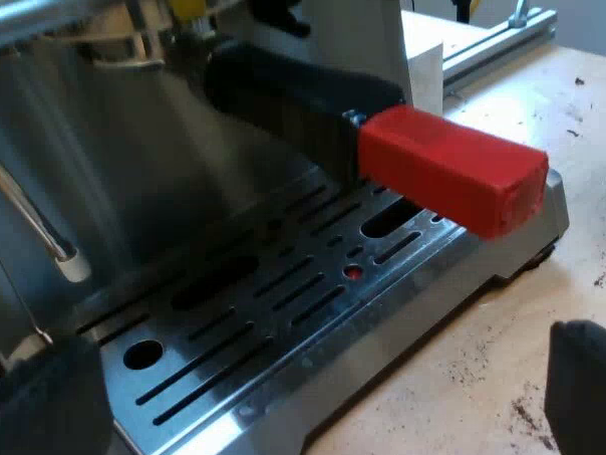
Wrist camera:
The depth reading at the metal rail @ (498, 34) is 652 millimetres.
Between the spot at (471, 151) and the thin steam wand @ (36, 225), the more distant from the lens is the thin steam wand @ (36, 225).
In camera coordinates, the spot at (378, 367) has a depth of 311 millimetres.
